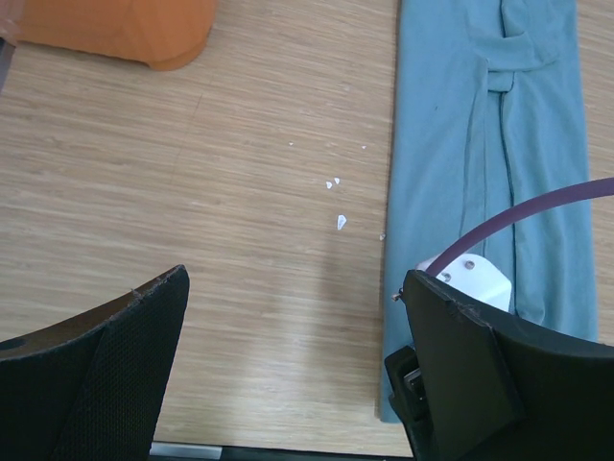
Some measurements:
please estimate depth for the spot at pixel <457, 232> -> I'd say 416 millimeters.
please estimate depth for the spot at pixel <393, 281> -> I'd say 391 millimeters.
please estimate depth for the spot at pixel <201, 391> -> I'd say 340 millimeters.
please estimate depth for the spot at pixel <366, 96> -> I'd say 428 millimeters.
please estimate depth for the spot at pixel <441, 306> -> I'd say 111 millimeters.
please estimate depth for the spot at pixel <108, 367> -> I'd say 86 millimeters.
